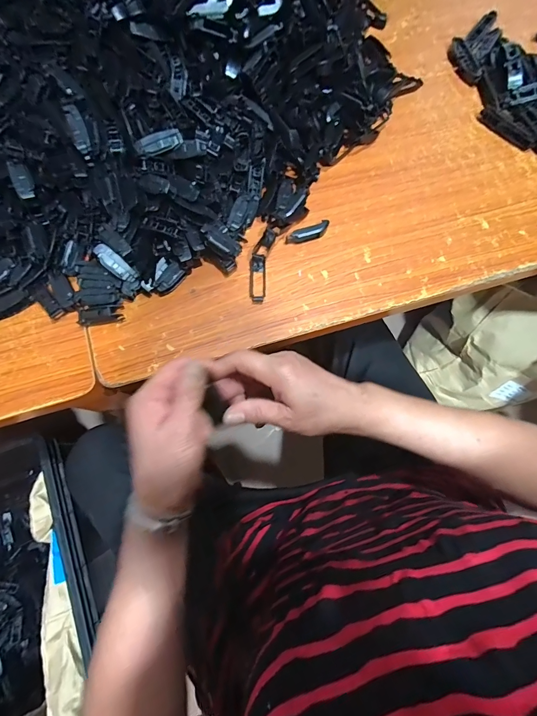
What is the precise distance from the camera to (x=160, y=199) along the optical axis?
37.6 cm

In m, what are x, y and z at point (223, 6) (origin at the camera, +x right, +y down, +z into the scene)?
(-0.051, -0.396, 0.387)

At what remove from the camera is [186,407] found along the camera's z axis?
0.28 meters

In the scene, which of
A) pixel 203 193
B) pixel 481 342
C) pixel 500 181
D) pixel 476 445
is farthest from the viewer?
pixel 481 342

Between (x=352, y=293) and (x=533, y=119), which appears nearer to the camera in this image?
(x=352, y=293)

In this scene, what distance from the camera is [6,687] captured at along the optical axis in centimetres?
72.4

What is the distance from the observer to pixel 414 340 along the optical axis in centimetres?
92.2

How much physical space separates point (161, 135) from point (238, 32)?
0.17m

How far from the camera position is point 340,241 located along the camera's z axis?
1.378 feet

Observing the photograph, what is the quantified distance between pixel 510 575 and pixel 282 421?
7.07 inches

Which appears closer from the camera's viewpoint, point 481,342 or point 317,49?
point 317,49

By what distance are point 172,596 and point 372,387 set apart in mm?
243

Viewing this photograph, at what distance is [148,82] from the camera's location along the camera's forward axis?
0.39 metres

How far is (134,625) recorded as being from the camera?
25.3cm

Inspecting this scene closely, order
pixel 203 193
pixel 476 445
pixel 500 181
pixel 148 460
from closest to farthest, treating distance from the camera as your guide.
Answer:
pixel 148 460
pixel 476 445
pixel 203 193
pixel 500 181

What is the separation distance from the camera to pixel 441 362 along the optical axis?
853 millimetres

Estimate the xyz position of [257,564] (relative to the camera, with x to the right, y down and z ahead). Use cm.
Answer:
(-1.3, 24.0, 40.0)

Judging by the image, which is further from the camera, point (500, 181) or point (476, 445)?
point (500, 181)

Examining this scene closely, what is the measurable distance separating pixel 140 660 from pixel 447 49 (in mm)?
783

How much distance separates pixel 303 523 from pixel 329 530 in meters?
0.04

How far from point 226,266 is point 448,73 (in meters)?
0.44

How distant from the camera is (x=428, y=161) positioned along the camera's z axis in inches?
17.81

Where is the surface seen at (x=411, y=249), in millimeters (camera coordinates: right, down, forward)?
(174, -132, 420)
